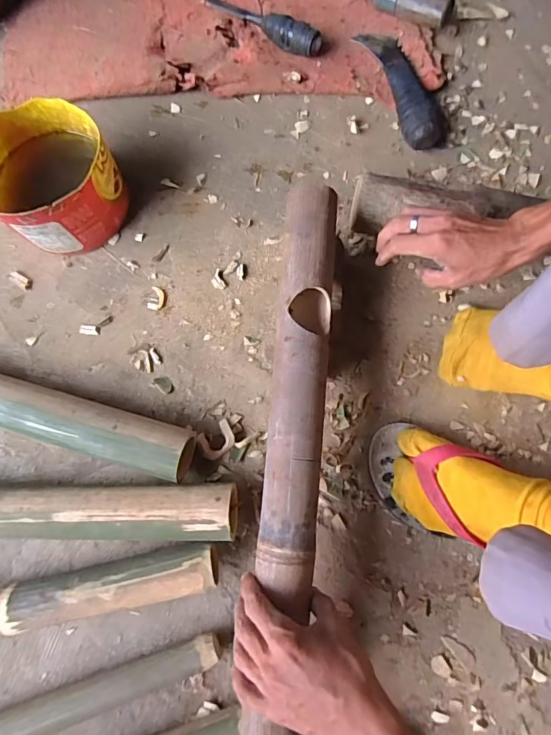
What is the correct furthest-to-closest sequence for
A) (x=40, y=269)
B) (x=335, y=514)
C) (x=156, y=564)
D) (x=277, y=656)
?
(x=40, y=269) → (x=335, y=514) → (x=156, y=564) → (x=277, y=656)

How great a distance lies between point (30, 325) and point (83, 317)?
62 mm

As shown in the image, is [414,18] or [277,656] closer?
[277,656]

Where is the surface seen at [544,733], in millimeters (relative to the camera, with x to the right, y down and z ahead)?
(262, 354, 452)

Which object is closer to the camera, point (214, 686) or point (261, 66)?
point (214, 686)

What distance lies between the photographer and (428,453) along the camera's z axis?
46.8 cm

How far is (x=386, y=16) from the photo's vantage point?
61.5 centimetres

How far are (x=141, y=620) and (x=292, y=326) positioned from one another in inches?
13.34

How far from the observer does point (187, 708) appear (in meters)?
0.460

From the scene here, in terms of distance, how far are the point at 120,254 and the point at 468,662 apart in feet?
1.945

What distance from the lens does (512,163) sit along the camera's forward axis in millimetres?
572

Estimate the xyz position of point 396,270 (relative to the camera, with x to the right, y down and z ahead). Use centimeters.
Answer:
(15.0, -12.1, 55.3)

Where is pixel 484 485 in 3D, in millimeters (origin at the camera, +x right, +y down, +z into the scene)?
(203, 112, 439)

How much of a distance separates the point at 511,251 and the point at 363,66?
37.4 centimetres

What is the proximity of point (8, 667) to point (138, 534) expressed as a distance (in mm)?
188

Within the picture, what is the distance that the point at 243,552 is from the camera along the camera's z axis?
19.57 inches

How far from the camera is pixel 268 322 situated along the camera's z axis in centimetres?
54.5

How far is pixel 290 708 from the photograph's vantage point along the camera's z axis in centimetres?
34.8

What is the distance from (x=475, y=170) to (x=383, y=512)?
1.457 ft

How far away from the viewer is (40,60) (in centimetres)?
61.0

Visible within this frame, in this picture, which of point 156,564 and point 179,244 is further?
point 179,244

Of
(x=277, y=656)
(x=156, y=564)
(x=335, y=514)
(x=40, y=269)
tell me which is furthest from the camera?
(x=40, y=269)

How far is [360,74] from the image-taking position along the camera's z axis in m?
0.601
